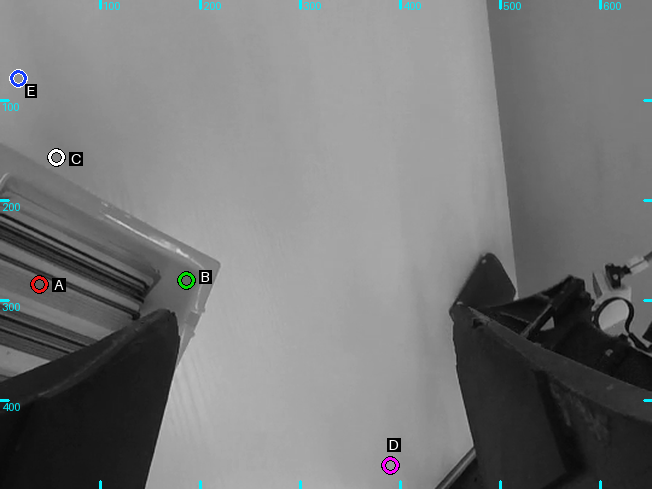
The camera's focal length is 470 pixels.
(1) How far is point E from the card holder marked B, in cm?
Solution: ~14.7 cm
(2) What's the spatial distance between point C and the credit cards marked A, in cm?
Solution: ~8.0 cm
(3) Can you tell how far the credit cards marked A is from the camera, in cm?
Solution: ~23.4 cm
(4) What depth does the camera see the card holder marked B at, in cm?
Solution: ~25.5 cm
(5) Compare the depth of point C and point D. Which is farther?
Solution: point D
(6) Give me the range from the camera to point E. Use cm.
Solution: ~25.7 cm
